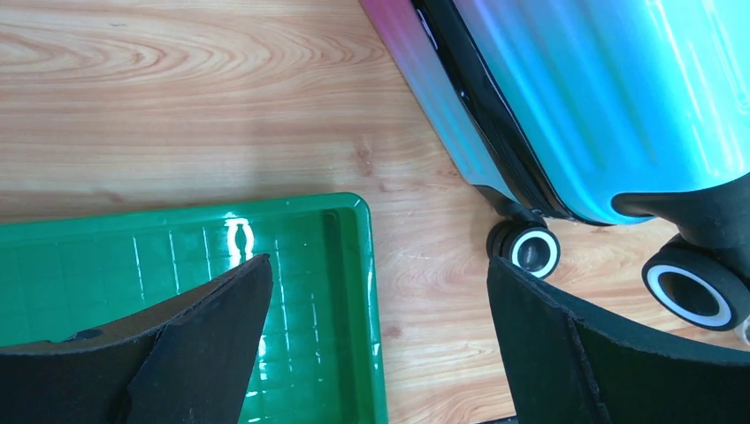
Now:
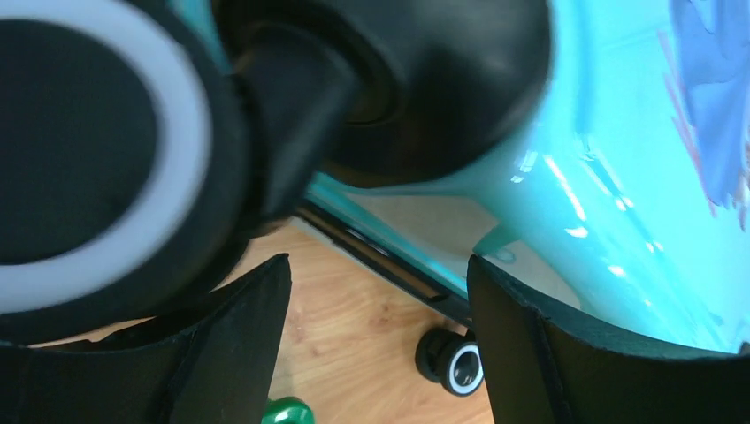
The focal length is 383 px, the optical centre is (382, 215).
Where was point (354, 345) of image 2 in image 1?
[421, 190]
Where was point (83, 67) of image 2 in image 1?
out of view
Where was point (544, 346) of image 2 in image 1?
on the gripper
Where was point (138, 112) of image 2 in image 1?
out of view
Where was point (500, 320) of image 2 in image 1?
on the gripper
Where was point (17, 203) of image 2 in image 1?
out of view
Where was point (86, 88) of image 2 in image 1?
out of view
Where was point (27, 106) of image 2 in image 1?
out of view
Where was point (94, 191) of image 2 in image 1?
out of view
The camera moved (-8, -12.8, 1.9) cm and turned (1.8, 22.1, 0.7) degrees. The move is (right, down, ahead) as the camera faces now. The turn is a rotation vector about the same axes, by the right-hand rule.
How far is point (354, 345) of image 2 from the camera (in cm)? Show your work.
Same point in image 1: (421, 190)
Lens distortion: small
Without the rotation = (421, 190) rotated by (-1.8, -22.1, -0.7) degrees = (270, 202)
Shift in y = 202 − 345 = -143 px
Pixels from centre = 202 − 215 = -13 px
Depth = (focal length × move down − pixels from centre × move ahead) / shift = (383 × (-12.8) − (-13) × 1.9) / (-143) = (-4902.4 − (-24.7)) / (-143) = -4877.7 / (-143) = 34.1 cm
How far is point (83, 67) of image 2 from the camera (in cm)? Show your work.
Same point in image 1: out of view, so can't triangulate
Depth ≈ 6.0 cm
